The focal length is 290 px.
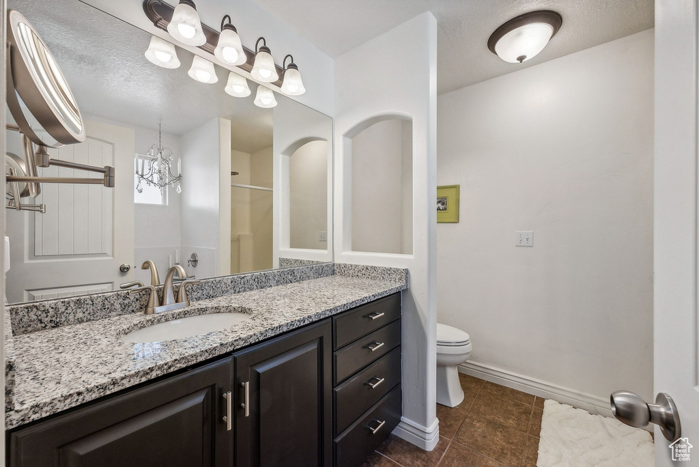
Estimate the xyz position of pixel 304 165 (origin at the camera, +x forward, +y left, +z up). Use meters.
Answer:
(1.96, 0.31, 0.46)

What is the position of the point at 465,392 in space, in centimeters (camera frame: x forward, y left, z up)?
(217, -87, -119)

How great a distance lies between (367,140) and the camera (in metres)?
2.67

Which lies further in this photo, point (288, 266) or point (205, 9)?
point (288, 266)

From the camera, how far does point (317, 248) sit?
6.54 ft

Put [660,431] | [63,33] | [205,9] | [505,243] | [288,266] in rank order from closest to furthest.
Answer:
1. [660,431]
2. [63,33]
3. [205,9]
4. [288,266]
5. [505,243]

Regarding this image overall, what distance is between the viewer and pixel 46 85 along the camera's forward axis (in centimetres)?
55

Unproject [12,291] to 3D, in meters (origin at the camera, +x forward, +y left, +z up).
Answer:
(0.91, 1.06, -0.18)

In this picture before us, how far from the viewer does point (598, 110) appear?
191 centimetres

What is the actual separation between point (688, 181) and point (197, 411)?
1.09 meters

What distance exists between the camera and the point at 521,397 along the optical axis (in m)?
2.09

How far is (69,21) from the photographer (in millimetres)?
1021

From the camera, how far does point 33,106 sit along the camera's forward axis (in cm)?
52

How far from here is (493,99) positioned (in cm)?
232

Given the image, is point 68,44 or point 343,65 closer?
point 68,44

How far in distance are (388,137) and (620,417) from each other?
8.82 feet

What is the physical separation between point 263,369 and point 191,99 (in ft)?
4.05

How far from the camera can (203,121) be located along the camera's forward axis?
1397 mm

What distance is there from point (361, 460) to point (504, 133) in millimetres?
2365

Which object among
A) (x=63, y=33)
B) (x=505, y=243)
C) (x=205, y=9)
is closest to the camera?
(x=63, y=33)

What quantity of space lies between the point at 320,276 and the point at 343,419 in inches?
34.3

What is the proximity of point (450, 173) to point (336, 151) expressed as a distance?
1.10 m

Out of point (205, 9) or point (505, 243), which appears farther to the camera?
point (505, 243)
